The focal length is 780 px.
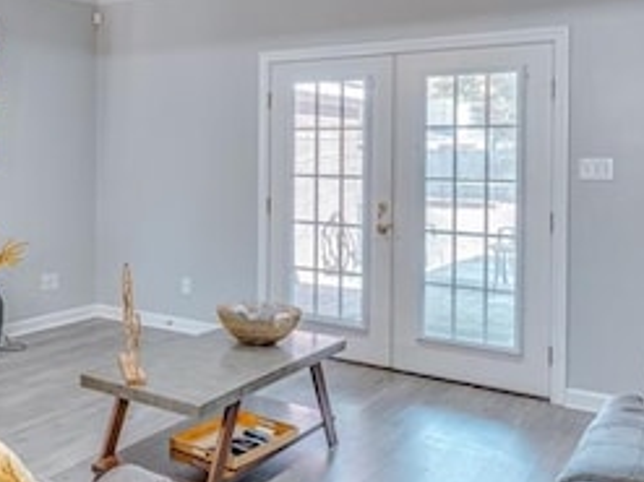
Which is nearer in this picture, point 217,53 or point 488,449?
point 488,449

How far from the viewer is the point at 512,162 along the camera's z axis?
4.72m

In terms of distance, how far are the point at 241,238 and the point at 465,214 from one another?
159cm

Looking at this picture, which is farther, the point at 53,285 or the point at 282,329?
the point at 53,285

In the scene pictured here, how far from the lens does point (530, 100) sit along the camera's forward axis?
4648mm

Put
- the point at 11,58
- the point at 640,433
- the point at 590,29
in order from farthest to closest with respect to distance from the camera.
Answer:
the point at 11,58 → the point at 590,29 → the point at 640,433

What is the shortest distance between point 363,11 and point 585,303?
2151mm

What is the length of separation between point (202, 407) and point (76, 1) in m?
4.15

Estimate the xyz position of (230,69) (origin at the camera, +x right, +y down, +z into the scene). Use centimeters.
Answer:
(-67, -124, 552)

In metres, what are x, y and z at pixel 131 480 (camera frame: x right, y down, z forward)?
(-0.42, 0.51, 1.70)

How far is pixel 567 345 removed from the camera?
4.69 m

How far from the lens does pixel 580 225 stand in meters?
4.60

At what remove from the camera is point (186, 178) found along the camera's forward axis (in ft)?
18.9

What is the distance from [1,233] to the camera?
531 cm

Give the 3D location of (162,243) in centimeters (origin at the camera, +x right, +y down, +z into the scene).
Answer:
(-123, 2, 590)

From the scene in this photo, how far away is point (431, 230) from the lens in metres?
4.97

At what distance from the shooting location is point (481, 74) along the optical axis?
15.6 ft

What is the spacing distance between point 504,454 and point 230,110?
2895mm

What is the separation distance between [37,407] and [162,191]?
222 centimetres

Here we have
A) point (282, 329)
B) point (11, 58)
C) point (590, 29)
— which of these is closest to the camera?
point (282, 329)

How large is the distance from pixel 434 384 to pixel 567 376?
725mm

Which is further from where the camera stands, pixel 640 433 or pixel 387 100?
pixel 387 100

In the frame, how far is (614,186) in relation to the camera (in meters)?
4.51
